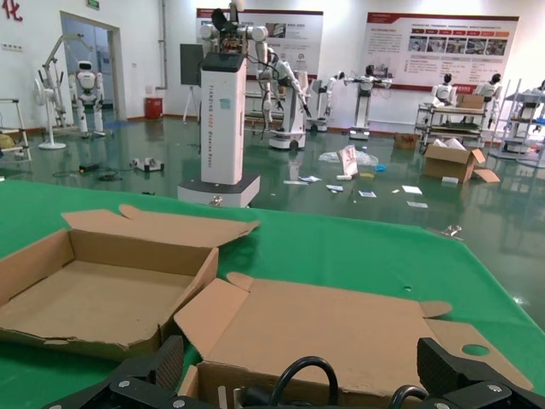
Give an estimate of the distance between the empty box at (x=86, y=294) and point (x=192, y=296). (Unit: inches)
approx 6.8 in
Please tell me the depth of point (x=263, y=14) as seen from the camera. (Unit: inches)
Roughly 257.1 in from the viewpoint.
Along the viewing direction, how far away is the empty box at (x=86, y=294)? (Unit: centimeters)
45.0 cm, roughly.
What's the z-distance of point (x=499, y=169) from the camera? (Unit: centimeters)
Estimated at 523.2 cm.
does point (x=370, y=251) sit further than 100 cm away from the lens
no
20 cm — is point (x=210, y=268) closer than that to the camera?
no
